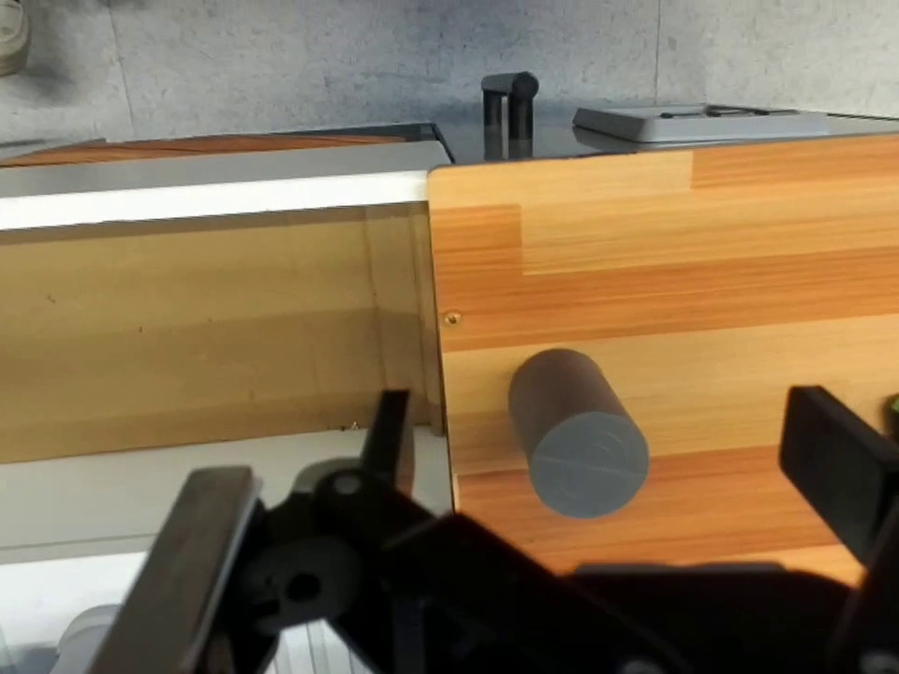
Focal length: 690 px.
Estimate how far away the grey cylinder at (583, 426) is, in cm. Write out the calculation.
True size ≈ 3.9 cm
Edge pixels: (528, 463), (620, 403)
Apparent size = sqrt((620 - 528)^2 + (463 - 403)^2) = 110 px
Distance from the camera = focal length * true size / apparent size = 690 * 3.9 / 110 = 24.5 cm
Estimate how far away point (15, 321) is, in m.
0.365
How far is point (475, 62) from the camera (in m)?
0.791
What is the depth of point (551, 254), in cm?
28.1
